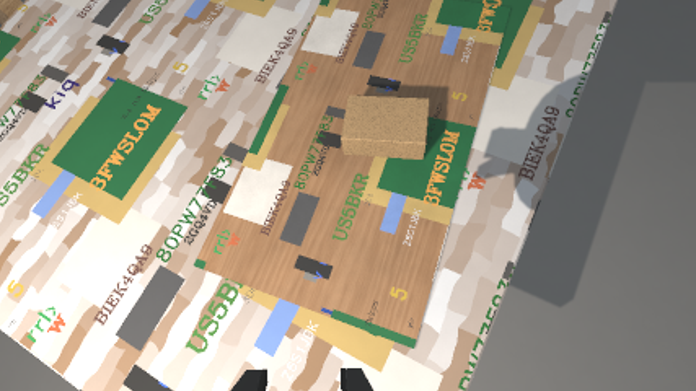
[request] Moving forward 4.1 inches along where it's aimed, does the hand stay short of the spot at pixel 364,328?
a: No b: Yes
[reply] b
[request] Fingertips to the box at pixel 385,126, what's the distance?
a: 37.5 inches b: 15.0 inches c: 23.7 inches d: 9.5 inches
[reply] d
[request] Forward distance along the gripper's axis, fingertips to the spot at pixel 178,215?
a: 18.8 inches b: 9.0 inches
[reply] b
